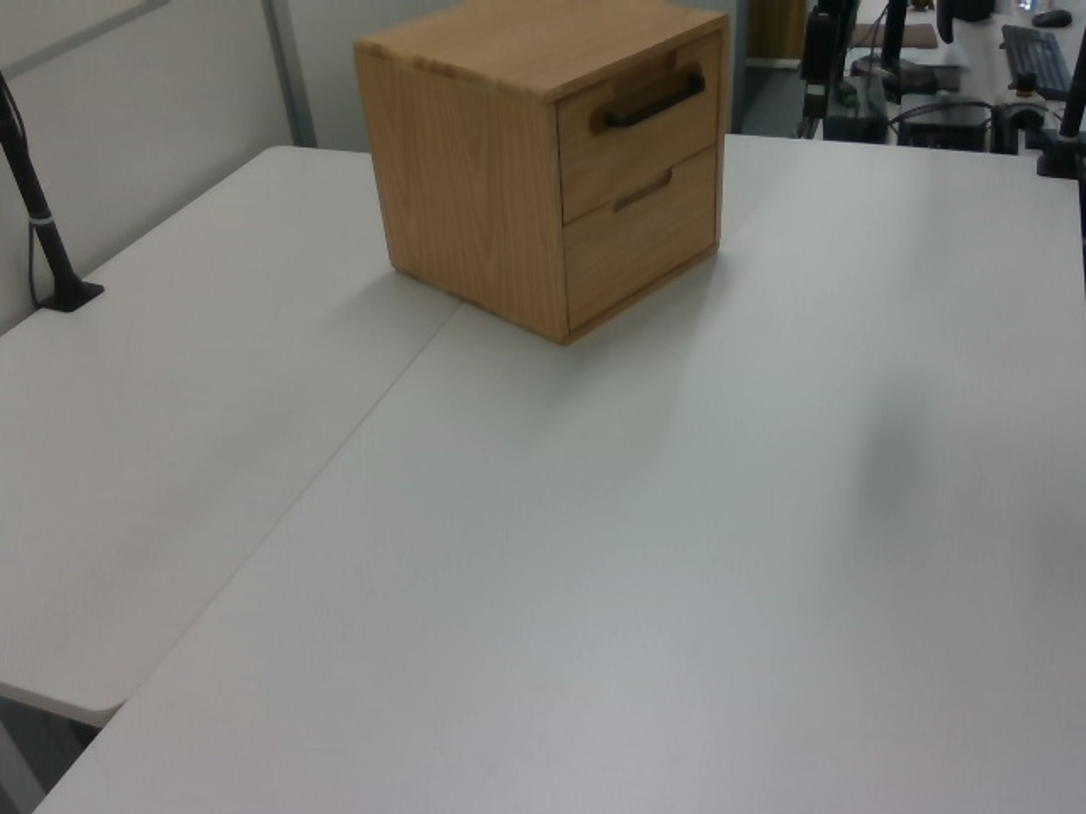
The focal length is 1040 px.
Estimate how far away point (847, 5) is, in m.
0.977
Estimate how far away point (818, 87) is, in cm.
97.3
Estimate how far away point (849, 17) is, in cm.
95.8
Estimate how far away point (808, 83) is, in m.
0.974
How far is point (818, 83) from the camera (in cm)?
96.9
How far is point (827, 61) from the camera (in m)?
0.939
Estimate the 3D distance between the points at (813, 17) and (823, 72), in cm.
4.8
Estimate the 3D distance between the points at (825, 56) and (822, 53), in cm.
0.4
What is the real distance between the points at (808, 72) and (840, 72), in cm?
12.4
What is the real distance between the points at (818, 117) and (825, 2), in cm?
10.6
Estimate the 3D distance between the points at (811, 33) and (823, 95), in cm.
7.0
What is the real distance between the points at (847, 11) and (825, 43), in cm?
5.6
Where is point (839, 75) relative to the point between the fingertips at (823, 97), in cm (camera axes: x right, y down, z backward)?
2.2, -3.0, -2.4
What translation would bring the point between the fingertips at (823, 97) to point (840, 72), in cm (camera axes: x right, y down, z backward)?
2.3, -3.2, -2.2
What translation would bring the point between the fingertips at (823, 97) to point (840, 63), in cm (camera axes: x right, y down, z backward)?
2.2, -3.9, -1.6
